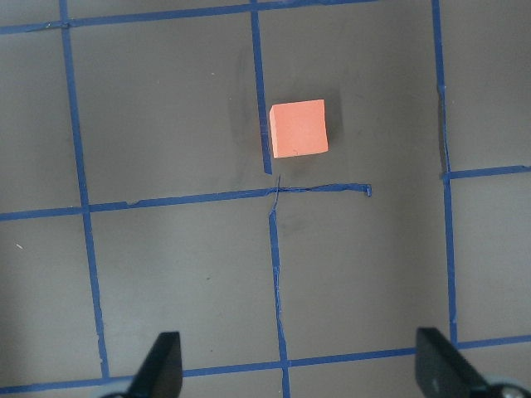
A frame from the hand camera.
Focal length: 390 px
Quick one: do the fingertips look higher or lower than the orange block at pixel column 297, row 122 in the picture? lower
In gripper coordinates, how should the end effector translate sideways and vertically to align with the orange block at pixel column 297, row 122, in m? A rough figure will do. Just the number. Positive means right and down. (0.02, -0.12)
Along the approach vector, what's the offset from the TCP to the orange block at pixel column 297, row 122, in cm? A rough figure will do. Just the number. 31
